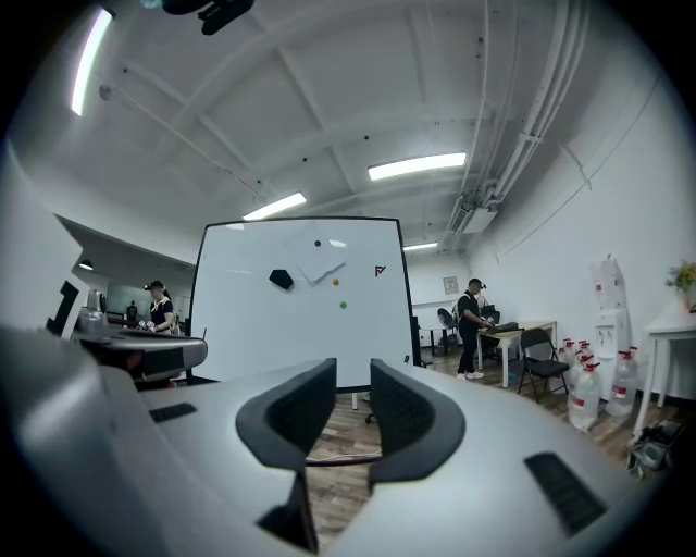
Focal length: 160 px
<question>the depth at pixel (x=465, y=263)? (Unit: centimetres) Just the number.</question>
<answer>506.3</answer>
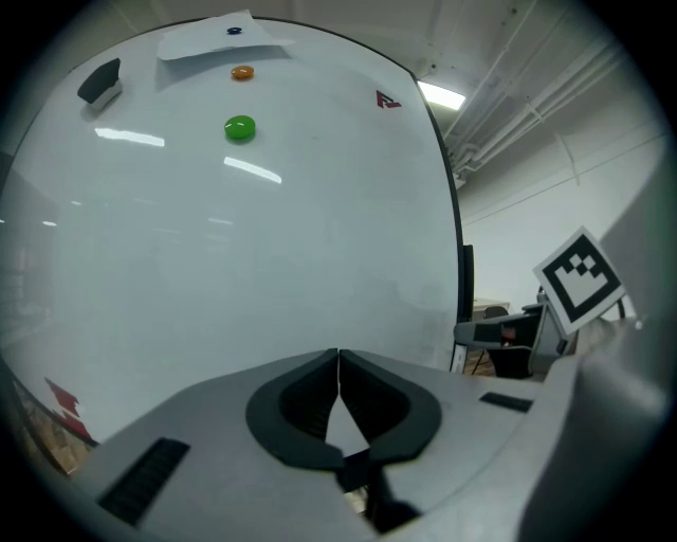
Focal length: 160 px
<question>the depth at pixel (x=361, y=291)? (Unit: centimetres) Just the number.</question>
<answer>15.9</answer>
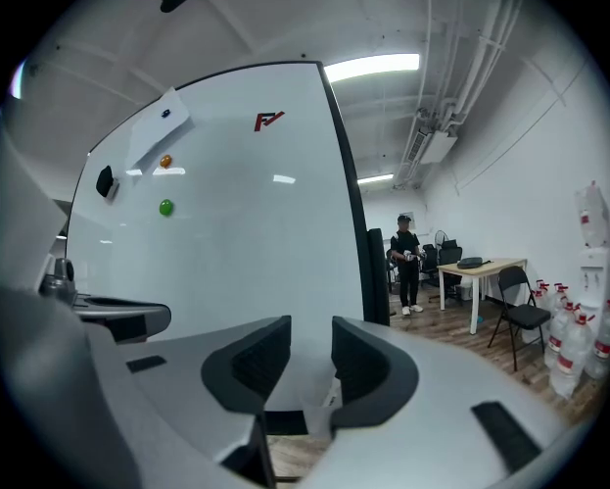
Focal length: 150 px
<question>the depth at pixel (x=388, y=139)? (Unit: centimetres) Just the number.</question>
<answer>265.5</answer>
